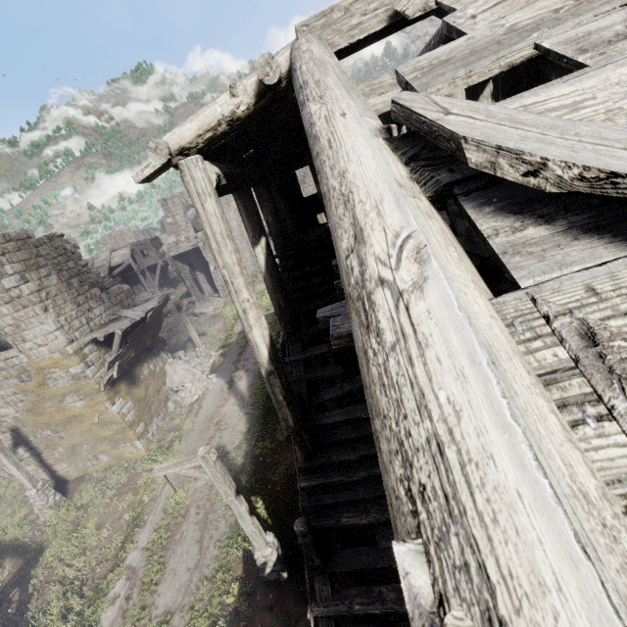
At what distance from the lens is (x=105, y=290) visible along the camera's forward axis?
714 inches

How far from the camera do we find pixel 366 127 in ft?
6.37

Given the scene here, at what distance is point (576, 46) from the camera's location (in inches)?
75.4

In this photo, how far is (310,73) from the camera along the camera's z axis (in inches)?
117

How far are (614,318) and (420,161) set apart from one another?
114 centimetres

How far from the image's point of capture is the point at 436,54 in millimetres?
2480

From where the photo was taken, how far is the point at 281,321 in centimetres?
793

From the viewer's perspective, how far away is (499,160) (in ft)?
3.99

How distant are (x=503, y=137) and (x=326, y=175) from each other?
40.7 inches

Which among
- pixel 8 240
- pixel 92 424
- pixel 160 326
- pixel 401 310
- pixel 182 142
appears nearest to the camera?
pixel 401 310

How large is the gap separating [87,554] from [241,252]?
2918 centimetres

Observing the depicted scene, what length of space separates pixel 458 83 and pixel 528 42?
473 mm

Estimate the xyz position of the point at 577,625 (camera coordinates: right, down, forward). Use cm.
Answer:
(45, 53, 53)

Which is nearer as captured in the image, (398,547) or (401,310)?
(398,547)

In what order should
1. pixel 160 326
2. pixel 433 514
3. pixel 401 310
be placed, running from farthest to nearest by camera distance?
pixel 160 326
pixel 401 310
pixel 433 514

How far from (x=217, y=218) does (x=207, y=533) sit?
10.9m

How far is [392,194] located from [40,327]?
1637 centimetres

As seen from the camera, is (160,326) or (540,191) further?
(160,326)

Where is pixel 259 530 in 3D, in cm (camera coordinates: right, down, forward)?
(-146, 582, 841)

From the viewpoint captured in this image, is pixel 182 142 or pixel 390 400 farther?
pixel 182 142

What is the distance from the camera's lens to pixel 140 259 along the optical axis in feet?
128

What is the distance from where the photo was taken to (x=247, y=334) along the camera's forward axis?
5.59 m

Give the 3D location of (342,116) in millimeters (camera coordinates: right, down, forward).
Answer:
(197, -1348, 2141)
